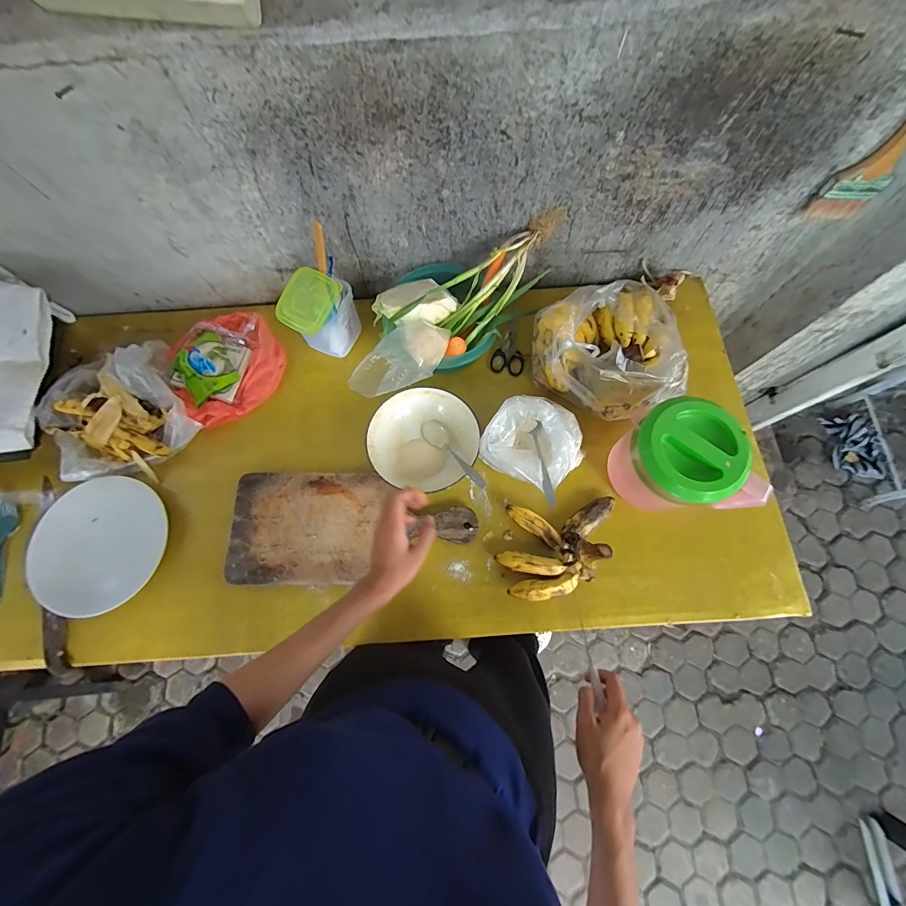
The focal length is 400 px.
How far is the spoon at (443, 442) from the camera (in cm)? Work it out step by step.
Opposite edges: (425, 421), (482, 489)
Physical span across the view ~ 13.9 cm
Span in pixels = sqrt((482 - 425)**2 + (489 - 421)**2) = 89 px
Depth = focal length * physical span / span in pixels = 400 * 13.9 / 89 = 62.5 cm
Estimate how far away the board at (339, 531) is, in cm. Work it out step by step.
Opposite edges: (230, 526), (478, 530)
Physical span across the view ~ 38.0 cm
Span in pixels = sqrt((478 - 230)**2 + (530 - 526)**2) = 248 px
Depth = focal length * physical span / span in pixels = 400 * 38.0 / 248 = 61.3 cm
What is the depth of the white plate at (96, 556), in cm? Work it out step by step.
Opposite edges: (26, 547), (166, 547)
Physical span across the view ~ 20.8 cm
Span in pixels = 166 - 26 = 140 px
Depth = focal length * physical span / span in pixels = 400 * 20.8 / 140 = 59.4 cm
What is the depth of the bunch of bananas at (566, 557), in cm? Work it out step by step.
Opposite edges: (494, 556), (612, 556)
Physical span across the view ~ 17.2 cm
Span in pixels = 612 - 494 = 118 px
Depth = focal length * physical span / span in pixels = 400 * 17.2 / 118 = 58.3 cm
